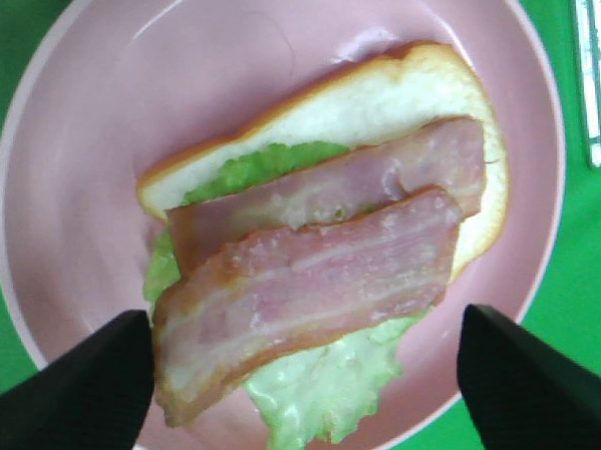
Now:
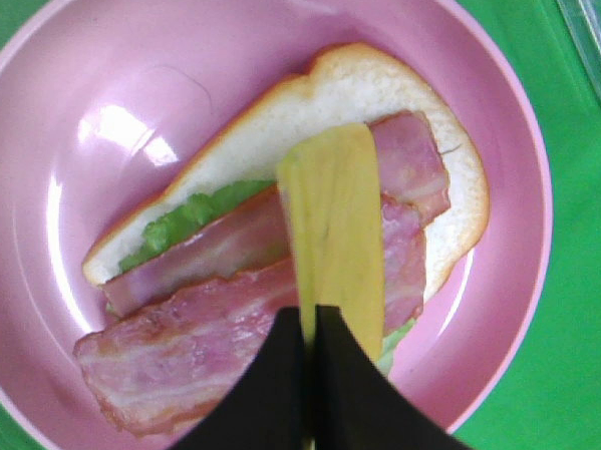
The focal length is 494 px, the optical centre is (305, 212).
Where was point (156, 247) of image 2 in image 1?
[230, 185]
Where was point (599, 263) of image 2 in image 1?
[556, 292]
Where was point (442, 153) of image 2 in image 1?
[485, 163]
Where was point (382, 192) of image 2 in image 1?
[437, 184]
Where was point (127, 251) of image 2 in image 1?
[196, 183]
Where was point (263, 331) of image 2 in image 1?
[316, 285]
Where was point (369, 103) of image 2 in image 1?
[442, 101]
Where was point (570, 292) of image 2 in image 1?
[530, 314]
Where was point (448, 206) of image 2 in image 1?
[478, 211]
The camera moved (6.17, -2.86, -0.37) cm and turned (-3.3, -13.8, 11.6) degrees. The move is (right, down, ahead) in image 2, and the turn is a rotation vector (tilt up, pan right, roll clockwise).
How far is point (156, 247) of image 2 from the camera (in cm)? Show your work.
In image 1: (230, 185)
Lens distortion: small
Corrected for the turn = (230, 185) rotated by (3.3, 13.8, -11.6) degrees = (342, 160)
Parallax in x = 342 - 156 = 186 px
Pixels from centre = 342 - 305 = 37 px
Depth = (focal length · move right - pixels from centre · move ahead) / parallax = (494 · 6.17 - 37 · (-0.37)) / 186 = (3047.98 - (-13.69)) / 186 = 3061.67 / 186 = 16.5 cm
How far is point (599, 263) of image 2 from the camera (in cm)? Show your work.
In image 1: (556, 292)
Lens distortion: small
Corrected for the turn = (556, 292) rotated by (3.3, 13.8, -11.6) degrees = (739, 200)
Parallax in x = 739 - 599 = 140 px
Pixels from centre = 739 - 305 = 434 px
Depth = (focal length · move right - pixels from centre · move ahead) / parallax = (494 · 6.17 - 434 · (-0.37)) / 140 = (3047.98 - (-160.58)) / 140 = 3208.56 / 140 = 22.9 cm
